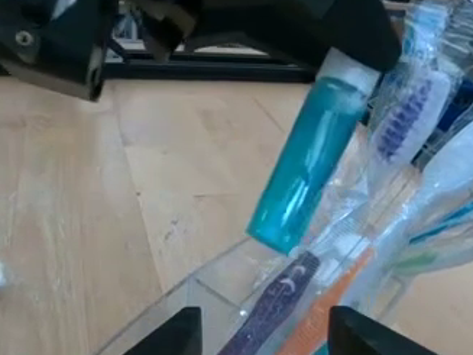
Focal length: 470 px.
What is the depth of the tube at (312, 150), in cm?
18.5
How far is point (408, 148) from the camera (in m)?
0.15
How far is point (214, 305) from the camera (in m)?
0.29
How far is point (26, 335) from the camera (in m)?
0.26
